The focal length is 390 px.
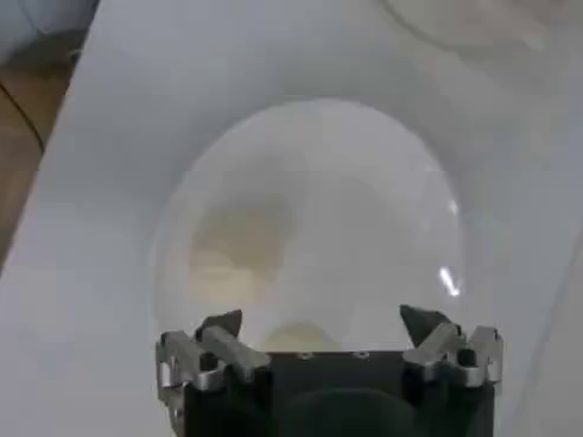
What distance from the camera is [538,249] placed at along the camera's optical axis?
0.464 meters

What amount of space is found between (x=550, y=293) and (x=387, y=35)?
0.379 m

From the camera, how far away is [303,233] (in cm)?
36.3

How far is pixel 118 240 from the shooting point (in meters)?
0.318

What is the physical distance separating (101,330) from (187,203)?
12.6 cm

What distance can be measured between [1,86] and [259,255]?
0.817 m

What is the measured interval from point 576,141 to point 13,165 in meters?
1.049

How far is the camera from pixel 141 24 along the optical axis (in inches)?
12.12

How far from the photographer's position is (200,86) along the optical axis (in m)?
0.325

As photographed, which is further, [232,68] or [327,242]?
[327,242]

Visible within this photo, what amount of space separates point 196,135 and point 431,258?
10.39 inches

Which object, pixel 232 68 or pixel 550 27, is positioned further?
pixel 550 27

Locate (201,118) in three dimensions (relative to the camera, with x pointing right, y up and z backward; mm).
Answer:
(-75, 84, -328)

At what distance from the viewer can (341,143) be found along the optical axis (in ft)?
1.166

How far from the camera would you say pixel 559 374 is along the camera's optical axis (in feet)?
1.500

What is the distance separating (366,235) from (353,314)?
3.17 inches

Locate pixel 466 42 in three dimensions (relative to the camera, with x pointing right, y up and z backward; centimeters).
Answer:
(18.4, 18.6, -40.1)

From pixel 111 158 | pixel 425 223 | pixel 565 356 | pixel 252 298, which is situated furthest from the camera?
pixel 565 356

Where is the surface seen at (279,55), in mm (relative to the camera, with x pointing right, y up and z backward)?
(-10, 144, -343)

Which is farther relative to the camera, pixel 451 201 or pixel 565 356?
pixel 565 356

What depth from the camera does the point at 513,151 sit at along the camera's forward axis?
0.436 m

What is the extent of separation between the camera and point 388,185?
1.247 feet

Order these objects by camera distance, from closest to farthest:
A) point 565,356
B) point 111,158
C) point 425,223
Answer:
point 111,158 < point 425,223 < point 565,356
